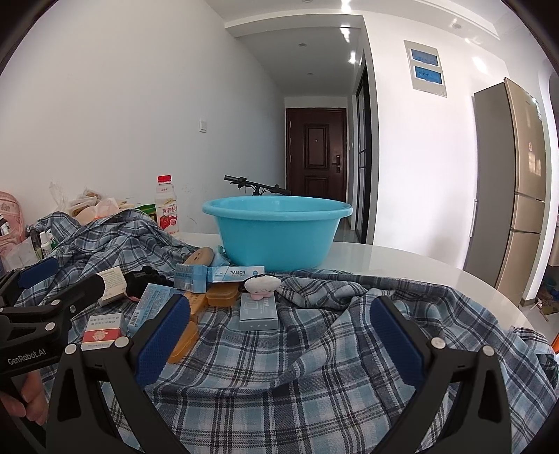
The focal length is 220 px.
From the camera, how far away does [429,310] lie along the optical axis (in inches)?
8.58

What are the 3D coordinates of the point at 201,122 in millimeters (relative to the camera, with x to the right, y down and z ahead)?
(-561, -818, 1348)

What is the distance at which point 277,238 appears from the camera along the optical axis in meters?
0.336

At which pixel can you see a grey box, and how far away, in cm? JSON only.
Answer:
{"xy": [258, 310], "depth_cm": 25.7}

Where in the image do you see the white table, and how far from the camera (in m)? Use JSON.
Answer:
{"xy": [401, 265], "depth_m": 0.418}

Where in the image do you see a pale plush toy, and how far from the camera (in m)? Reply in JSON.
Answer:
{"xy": [260, 286], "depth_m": 0.267}

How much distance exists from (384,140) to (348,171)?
2728mm

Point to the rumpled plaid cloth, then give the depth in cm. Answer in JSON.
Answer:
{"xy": [314, 366], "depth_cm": 17.1}

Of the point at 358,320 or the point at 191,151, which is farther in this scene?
the point at 191,151

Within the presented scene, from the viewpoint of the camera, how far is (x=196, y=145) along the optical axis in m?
1.341

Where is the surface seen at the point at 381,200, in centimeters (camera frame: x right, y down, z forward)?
(77.6, -25.4, 146.5)

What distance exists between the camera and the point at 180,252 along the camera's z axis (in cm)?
43.0

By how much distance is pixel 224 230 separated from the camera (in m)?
0.374

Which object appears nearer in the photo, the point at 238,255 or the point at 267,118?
the point at 238,255

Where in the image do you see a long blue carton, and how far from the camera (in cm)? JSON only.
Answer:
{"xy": [236, 272], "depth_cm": 30.8}

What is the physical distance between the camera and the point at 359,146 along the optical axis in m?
2.885

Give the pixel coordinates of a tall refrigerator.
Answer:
[516, 182]

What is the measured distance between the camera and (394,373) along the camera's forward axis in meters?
0.157

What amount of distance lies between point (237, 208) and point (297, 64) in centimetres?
296.9

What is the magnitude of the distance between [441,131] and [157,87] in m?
1.971

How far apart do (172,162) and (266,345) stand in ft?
4.041

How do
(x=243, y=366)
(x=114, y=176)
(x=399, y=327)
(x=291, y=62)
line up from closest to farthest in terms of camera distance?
(x=399, y=327) → (x=243, y=366) → (x=114, y=176) → (x=291, y=62)

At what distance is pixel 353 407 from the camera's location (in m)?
0.135
